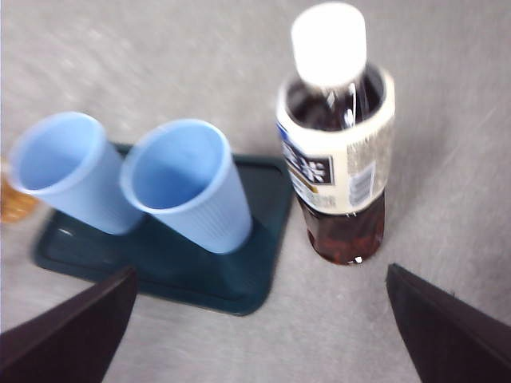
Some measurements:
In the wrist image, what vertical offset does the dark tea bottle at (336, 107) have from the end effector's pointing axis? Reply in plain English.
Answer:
Looking through the wrist camera, the vertical separation between the gripper's forward line and the dark tea bottle at (336, 107) is 4.8 cm up.
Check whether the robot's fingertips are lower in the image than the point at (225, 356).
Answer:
No.
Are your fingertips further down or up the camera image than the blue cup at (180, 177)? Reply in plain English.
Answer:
In the camera image, the fingertips appear further down.
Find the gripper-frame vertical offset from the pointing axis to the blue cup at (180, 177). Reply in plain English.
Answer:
The gripper's vertical error to the blue cup at (180, 177), expressed in its own frame, is 3.4 cm down.
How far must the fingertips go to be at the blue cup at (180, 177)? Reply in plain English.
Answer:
Measured from the fingertips, the blue cup at (180, 177) is 21.8 cm away.
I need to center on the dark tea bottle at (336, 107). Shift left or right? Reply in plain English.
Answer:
Relative to the gripper, the dark tea bottle at (336, 107) is on the right.
